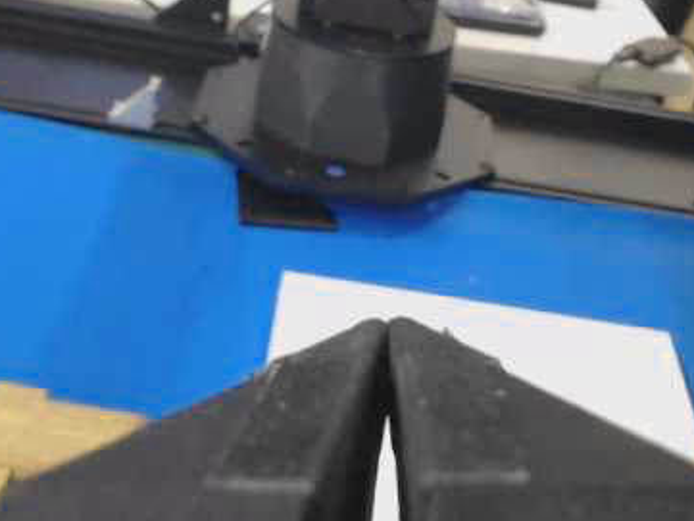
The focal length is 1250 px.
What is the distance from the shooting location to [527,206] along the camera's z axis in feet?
2.617

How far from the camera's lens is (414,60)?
0.731m

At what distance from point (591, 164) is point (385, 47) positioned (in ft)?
0.700

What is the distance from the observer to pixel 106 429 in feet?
1.659

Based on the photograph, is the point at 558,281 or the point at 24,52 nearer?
the point at 558,281

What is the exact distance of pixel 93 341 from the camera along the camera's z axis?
2.004 feet

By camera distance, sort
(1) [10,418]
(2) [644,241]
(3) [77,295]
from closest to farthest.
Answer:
(1) [10,418] → (3) [77,295] → (2) [644,241]

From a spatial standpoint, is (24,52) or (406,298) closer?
(406,298)

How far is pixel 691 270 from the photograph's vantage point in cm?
75.8

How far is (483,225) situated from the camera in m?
0.768

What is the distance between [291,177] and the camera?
737 mm

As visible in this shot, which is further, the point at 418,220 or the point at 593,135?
the point at 593,135

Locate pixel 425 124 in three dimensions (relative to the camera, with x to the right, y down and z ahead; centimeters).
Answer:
(4.8, -8.4, 76.8)

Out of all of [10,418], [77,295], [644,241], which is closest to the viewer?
[10,418]

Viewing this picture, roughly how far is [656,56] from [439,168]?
367mm

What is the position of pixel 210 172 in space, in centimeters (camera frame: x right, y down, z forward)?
(-8.4, -5.5, 77.8)

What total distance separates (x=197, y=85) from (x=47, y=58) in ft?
0.355

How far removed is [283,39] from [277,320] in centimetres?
18.6

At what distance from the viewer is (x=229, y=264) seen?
0.688 metres

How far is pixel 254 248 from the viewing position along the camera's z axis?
0.705 meters

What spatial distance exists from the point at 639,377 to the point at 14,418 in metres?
0.320

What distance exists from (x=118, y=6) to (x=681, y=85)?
47.8cm

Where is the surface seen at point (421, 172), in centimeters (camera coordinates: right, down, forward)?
(4.6, -5.5, 77.3)
